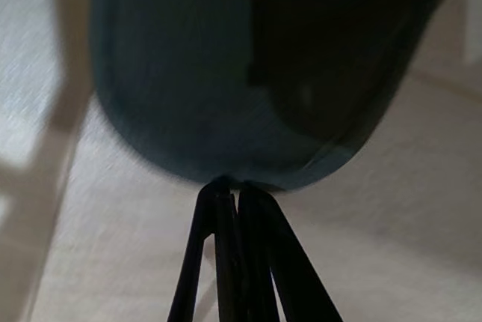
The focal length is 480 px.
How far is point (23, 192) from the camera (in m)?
0.205
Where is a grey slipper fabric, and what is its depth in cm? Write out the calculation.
Pixel: (253, 37)
Endpoints: (93, 65), (406, 65)
Apparent span = 406 - 93 = 313 px
Real span: about 12.0 cm
Distance = focal length * real span / apparent span = 480 * 12.0 / 313 = 18.4 cm
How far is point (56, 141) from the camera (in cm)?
19.9
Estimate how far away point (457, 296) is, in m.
0.212
